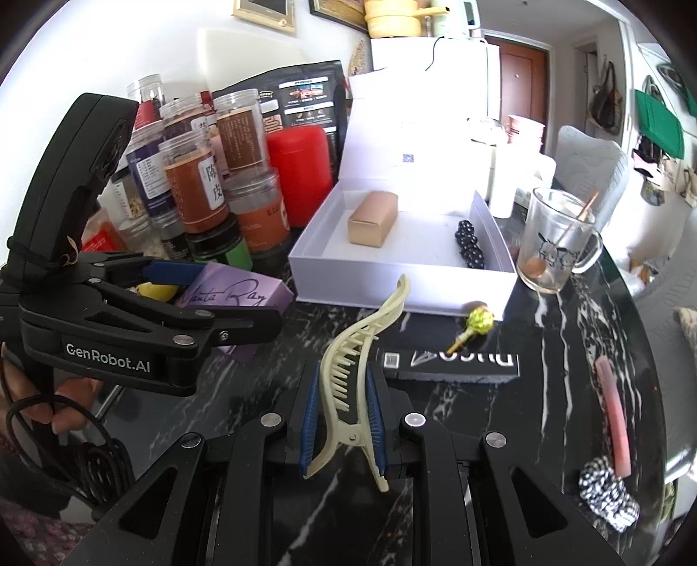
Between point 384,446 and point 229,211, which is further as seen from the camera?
point 229,211

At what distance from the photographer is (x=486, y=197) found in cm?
43.2

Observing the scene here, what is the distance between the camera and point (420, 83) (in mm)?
381

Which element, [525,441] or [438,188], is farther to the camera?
[438,188]

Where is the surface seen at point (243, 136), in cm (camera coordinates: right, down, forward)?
(-12.1, -19.5, 26.8)

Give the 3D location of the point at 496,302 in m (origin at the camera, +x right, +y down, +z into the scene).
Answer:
(0.151, 0.005, 0.234)

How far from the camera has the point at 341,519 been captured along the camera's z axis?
13.6cm

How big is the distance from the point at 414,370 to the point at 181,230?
1.034 ft

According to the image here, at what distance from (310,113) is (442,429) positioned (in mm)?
496

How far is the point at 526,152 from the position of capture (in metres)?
0.40

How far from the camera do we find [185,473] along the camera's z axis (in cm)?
4.8

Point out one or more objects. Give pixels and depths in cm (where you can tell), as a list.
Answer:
- tray (392, 292)
- cream clip (353, 370)
- table (545, 340): 21.8 cm

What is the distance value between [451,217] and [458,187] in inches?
2.03

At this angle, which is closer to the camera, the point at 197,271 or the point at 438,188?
the point at 197,271

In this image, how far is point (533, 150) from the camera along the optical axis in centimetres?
39.9

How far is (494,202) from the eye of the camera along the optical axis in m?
0.40

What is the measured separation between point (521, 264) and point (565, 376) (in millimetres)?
150

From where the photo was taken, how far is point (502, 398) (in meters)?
0.19
